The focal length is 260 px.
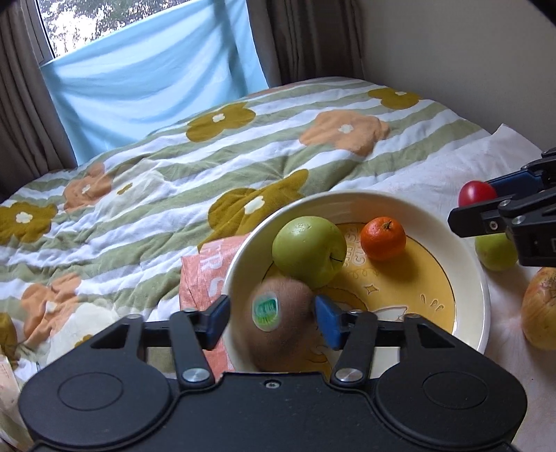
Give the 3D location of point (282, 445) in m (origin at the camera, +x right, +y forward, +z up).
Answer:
(0.002, 0.040, -0.041)

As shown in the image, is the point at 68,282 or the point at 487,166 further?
the point at 68,282

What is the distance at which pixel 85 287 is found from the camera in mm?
519

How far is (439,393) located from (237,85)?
1.534m

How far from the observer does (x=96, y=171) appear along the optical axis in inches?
32.84

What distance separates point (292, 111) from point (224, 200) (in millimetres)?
476

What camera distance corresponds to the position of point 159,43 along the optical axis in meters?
0.917

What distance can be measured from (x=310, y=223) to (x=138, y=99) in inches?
53.00

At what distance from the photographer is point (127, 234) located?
1.979 feet

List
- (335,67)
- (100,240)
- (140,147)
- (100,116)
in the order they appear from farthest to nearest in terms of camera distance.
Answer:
1. (335,67)
2. (100,116)
3. (140,147)
4. (100,240)

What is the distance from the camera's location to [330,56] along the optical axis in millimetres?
1146

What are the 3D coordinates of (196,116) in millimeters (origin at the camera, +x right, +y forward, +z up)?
(-324, 973, 531)

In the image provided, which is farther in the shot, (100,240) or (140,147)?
(140,147)

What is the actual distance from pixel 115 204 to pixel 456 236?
2.730 ft

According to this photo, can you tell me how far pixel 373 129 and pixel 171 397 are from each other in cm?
82.9

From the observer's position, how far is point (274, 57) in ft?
3.631

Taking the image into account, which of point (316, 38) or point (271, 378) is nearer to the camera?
point (271, 378)

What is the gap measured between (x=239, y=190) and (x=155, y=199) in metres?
0.254

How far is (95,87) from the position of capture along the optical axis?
0.901 meters

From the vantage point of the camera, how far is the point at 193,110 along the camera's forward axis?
1229 mm

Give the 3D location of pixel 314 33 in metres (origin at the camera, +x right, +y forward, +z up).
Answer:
(0.221, 1.022, 1.097)

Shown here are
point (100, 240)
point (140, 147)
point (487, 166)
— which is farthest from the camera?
point (140, 147)

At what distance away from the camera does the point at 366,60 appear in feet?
3.635
